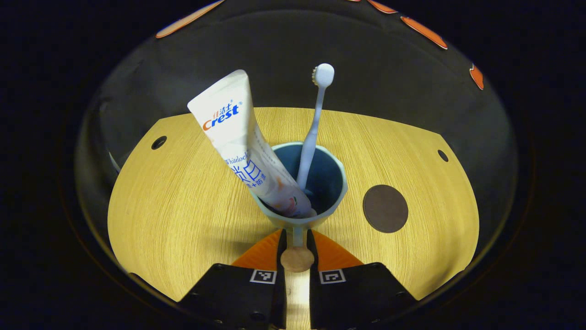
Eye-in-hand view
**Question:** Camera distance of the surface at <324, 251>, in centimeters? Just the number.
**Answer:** 9.0

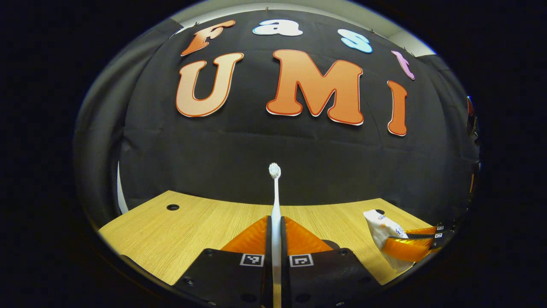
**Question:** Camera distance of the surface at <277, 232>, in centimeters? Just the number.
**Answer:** 10.5

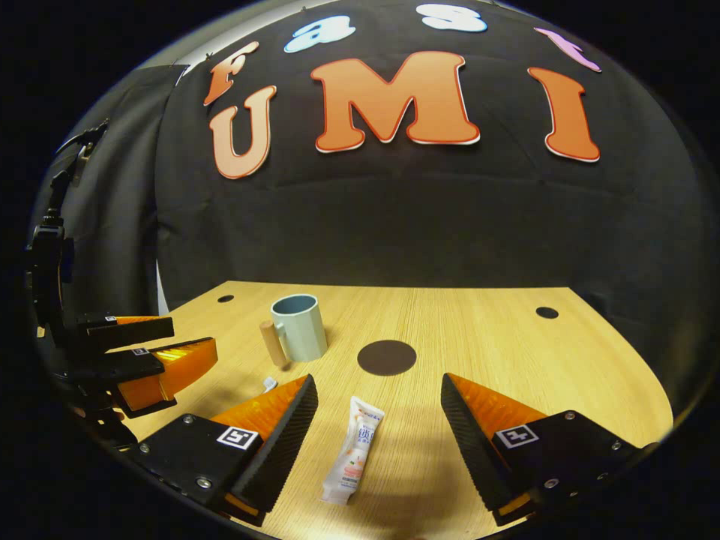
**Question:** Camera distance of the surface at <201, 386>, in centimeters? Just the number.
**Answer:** 28.5

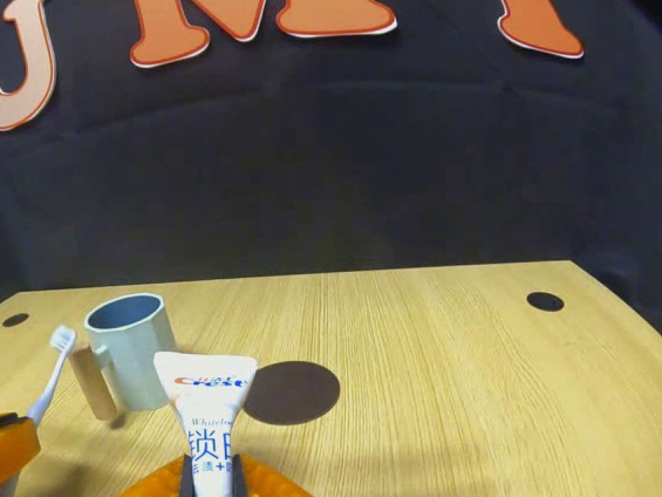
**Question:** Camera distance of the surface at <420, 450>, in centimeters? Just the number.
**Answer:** 23.0

